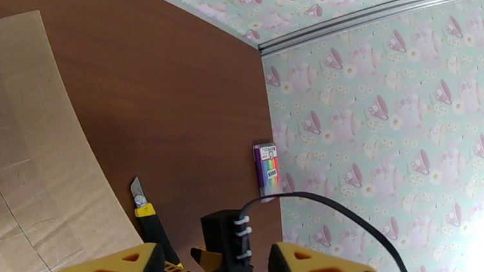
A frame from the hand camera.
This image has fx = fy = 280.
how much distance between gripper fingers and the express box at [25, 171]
Roughly 11.2 centimetres.

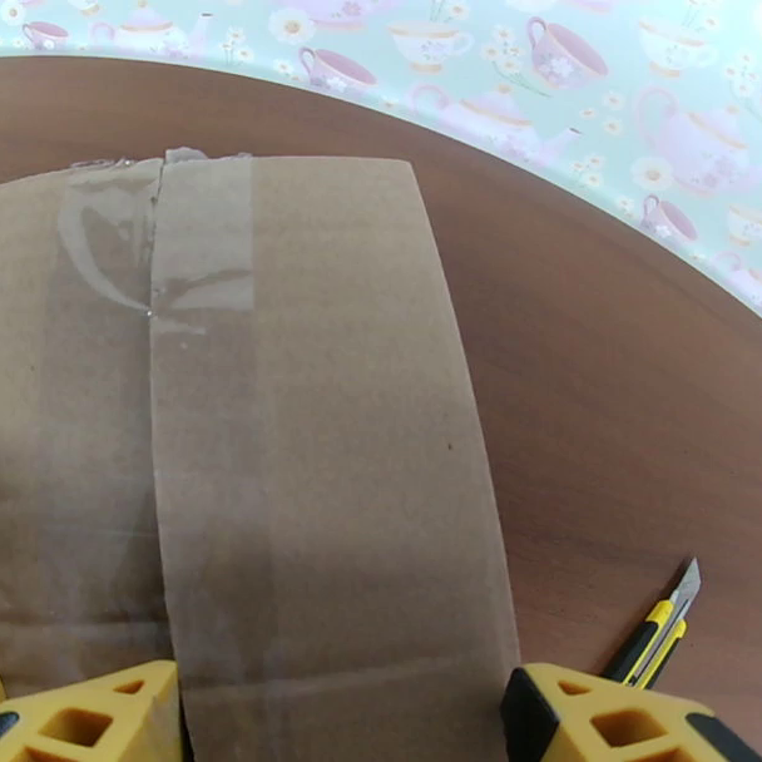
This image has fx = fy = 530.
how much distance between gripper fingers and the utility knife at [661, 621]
Roughly 26.0 centimetres.

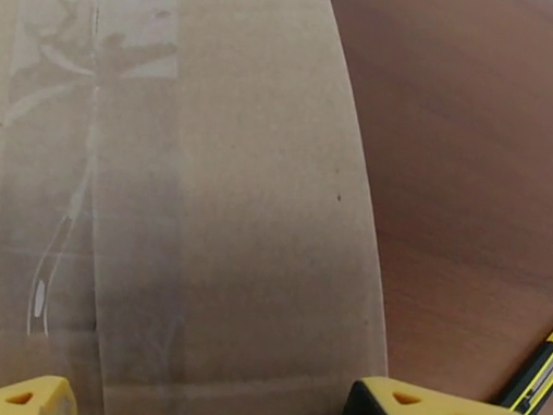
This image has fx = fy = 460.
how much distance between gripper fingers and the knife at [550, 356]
Roughly 26.3 centimetres.

